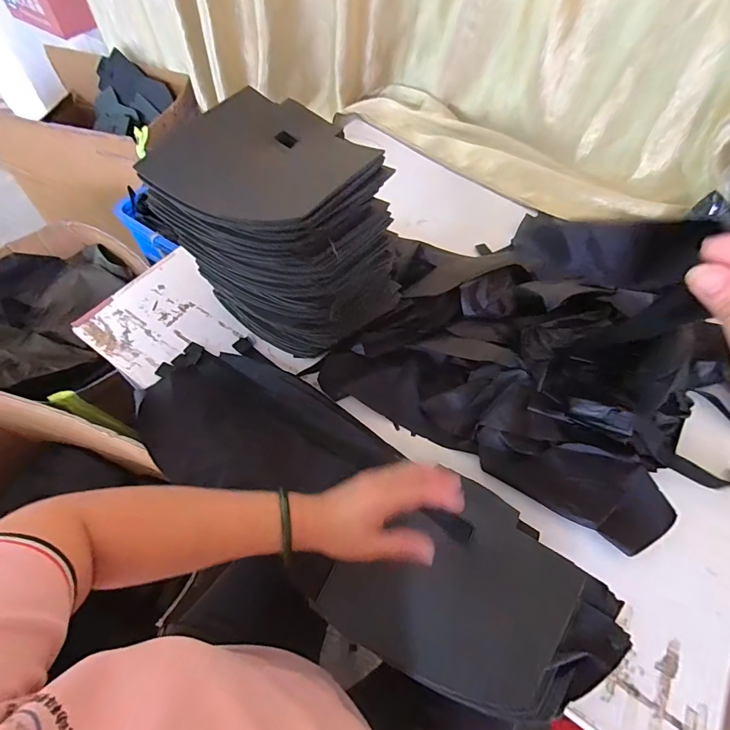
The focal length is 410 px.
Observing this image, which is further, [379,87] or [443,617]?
[379,87]

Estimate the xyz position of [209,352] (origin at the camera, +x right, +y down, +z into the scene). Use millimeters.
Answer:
(-229, -18, 605)

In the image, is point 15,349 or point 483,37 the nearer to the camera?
point 483,37

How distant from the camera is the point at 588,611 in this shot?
0.40m

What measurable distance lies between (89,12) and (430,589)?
1914 millimetres

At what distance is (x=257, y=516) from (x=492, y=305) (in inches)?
16.94

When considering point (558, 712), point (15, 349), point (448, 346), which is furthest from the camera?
point (15, 349)

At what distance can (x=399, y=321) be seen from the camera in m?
0.61

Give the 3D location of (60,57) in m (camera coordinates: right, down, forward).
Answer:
(-1.026, -1.034, 1.381)

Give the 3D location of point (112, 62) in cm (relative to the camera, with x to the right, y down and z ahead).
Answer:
(-80.7, -96.6, 131.1)

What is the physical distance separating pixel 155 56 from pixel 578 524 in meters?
1.70

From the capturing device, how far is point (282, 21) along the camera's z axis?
37.14 inches

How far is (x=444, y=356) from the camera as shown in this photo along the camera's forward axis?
595 millimetres

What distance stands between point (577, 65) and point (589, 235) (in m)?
0.68

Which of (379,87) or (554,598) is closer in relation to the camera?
(554,598)

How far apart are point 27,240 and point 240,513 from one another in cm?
112.3

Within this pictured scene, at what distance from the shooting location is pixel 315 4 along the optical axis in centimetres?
92.9

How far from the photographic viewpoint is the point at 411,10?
83.3 cm

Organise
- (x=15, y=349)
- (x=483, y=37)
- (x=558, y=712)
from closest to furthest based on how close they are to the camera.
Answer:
(x=558, y=712), (x=483, y=37), (x=15, y=349)

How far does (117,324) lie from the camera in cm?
63.6

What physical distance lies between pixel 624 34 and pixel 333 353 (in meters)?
0.72

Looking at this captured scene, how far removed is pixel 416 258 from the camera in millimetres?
649

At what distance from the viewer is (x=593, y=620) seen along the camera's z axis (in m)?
0.40
